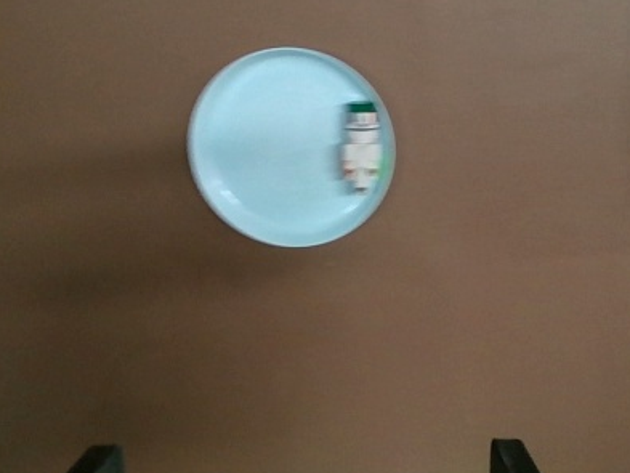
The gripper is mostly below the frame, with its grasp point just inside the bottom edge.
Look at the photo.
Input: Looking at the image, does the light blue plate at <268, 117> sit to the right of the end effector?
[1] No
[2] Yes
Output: [1]
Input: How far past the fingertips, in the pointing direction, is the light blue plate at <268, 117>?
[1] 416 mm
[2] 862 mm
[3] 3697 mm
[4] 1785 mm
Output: [1]
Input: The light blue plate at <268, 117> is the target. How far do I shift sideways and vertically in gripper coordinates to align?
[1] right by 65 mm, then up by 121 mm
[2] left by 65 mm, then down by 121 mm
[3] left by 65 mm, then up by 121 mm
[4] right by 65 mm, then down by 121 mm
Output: [3]
